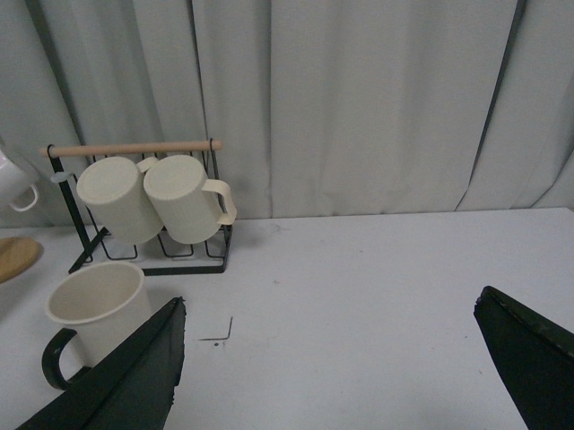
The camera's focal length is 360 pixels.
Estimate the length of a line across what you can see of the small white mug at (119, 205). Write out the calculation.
Real size ≈ 11.2 cm
Edge pixels: (115, 156), (122, 241)
Size in pixels = √((122 − 115)² + (241 − 156)²) = 85 px
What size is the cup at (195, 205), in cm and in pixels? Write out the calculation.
Real size ≈ 11.6 cm
Edge pixels: (169, 157), (212, 235)
Size in pixels = √((212 − 169)² + (235 − 157)²) = 89 px
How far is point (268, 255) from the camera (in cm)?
55.2
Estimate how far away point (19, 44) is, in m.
0.46
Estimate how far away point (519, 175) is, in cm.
60.1
